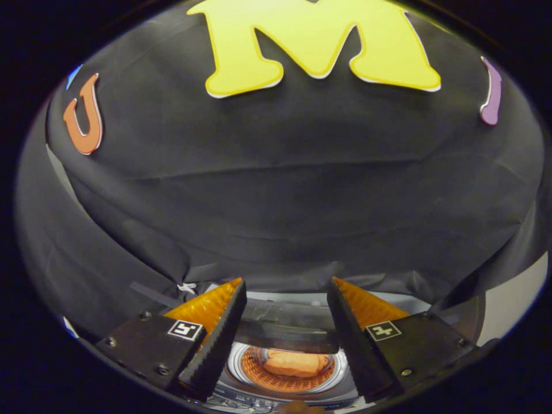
**Question:** Ranking the surface at <222, 87> and the surface at <411, 232> by distance from the camera, which comes out farther?
**Answer:** the surface at <411, 232>

**Question:** From the camera, how far is the surface at <146, 128>?
**Answer:** 296 millimetres

**Question:** what is distance of the surface at <327, 223> to the camera
**Answer:** 478 millimetres

**Question:** Say the depth of the surface at <281, 186>.
**Answer:** 392 millimetres

